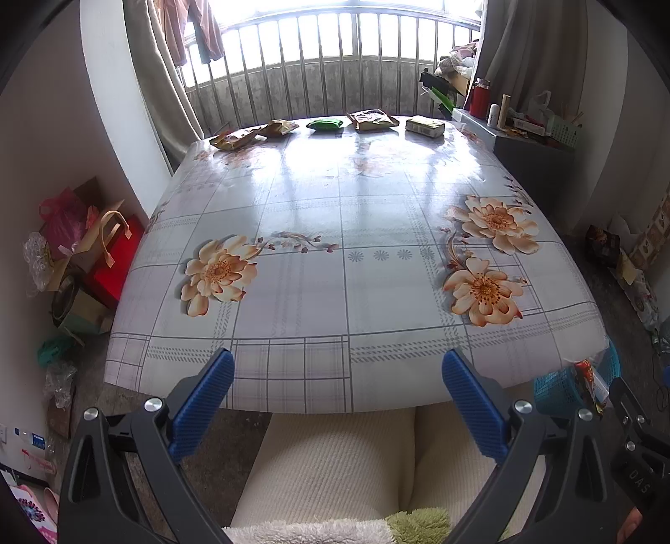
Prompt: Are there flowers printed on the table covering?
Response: Yes, there are

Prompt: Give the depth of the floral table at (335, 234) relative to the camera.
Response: Relative to the camera, the floral table at (335, 234) sits at a depth of 28 cm.

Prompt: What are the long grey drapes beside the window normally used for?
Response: They are used to block light and give privacy.

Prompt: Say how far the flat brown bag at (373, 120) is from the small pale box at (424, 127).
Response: The actual distance between the flat brown bag at (373, 120) and the small pale box at (424, 127) is close to 11 cm.

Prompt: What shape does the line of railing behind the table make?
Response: A curve

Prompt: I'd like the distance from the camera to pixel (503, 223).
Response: Pixel (503, 223) sits 28 cm from the camera.

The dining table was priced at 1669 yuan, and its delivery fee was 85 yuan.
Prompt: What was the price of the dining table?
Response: 1669 yuan

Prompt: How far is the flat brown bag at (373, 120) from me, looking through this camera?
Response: The z-distance from the camera to the flat brown bag at (373, 120) is 48 cm.

